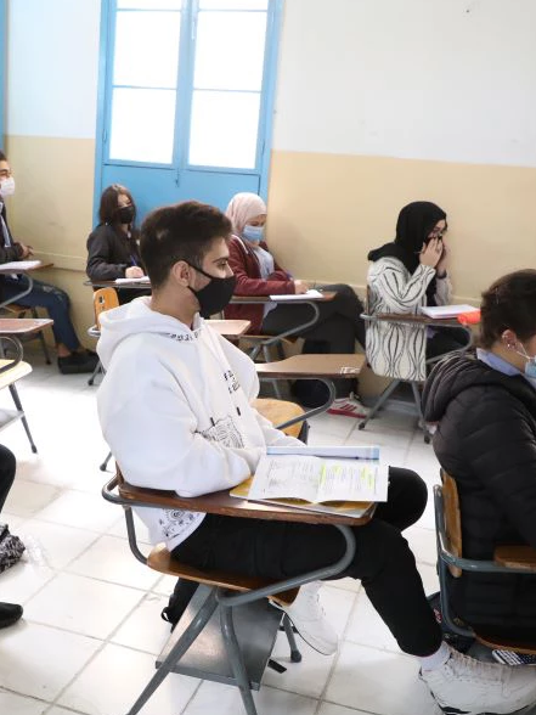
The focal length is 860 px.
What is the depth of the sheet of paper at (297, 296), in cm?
432.0
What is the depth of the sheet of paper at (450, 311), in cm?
412.1
